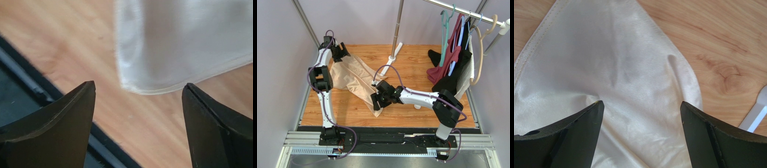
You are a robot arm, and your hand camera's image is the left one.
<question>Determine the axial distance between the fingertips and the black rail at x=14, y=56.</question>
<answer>83 mm ahead.</answer>
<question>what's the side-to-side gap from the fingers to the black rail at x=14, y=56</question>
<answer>Best guess: 133 mm left.</answer>
